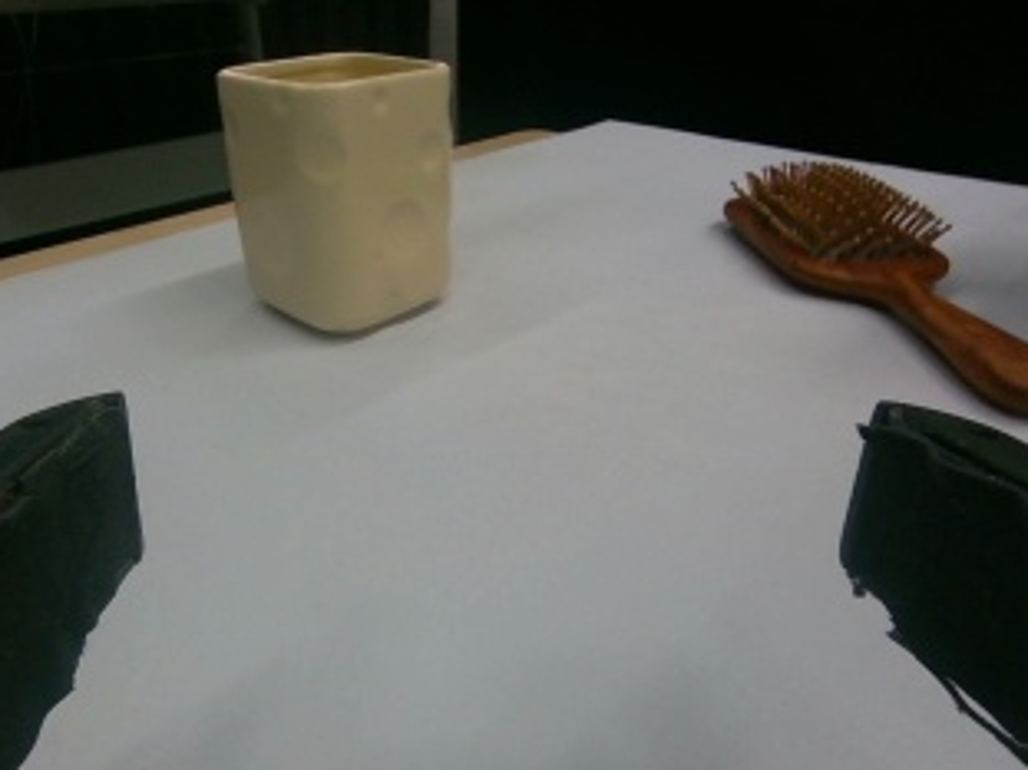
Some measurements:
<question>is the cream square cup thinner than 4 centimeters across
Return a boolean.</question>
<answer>false</answer>
